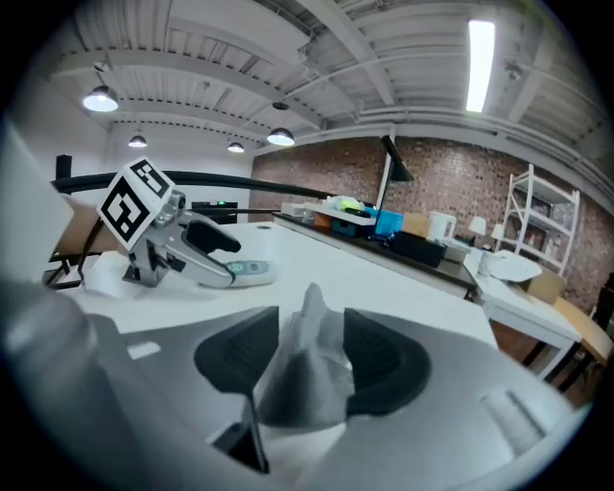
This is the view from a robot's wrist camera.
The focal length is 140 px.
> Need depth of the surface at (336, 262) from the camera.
Approx. 35.8 centimetres
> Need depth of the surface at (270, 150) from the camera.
Approx. 460.0 centimetres
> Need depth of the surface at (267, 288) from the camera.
Approx. 22.3 centimetres
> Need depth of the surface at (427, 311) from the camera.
Approx. 20.1 centimetres
